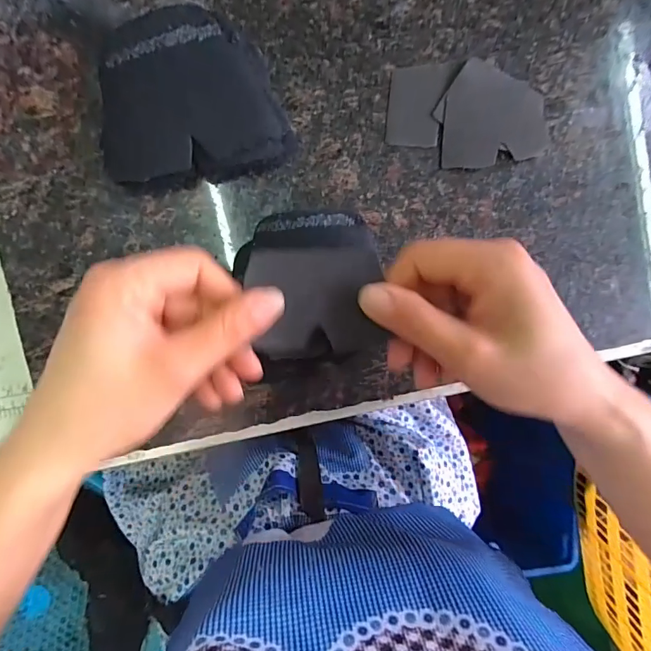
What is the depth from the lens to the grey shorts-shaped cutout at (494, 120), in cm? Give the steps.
Opposite edges: (477, 57), (477, 169)
Real size parallel to the image plane ~ 8.1 cm
Size in pixels = 169 - 57 = 112 px
Focal length ~ 420 px
Distance = focal length * real size / size in pixels = 420 * 8.1 / 112 = 30.4 cm
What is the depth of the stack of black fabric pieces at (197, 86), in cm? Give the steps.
Opposite edges: (100, 138), (296, 138)
Real size parallel to the image plane ~ 12.3 cm
Size in pixels = 296 - 100 = 196 px
Distance = focal length * real size / size in pixels = 420 * 12.3 / 196 = 26.4 cm
